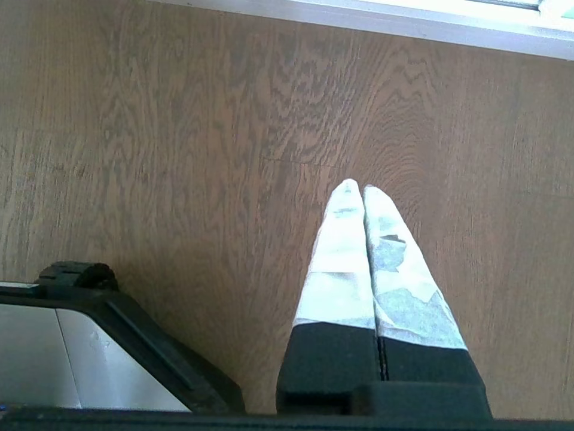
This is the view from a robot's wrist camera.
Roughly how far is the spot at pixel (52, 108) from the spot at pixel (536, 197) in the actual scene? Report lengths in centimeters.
roughly 78.1 centimeters

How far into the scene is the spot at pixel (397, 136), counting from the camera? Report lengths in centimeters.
roughly 59.6 centimeters

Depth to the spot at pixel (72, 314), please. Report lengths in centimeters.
roughly 37.2 centimeters

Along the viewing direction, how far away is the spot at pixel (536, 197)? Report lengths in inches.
roughly 23.0 inches

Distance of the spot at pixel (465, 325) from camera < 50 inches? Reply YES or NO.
YES

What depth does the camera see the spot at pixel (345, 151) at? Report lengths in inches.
roughly 23.7 inches

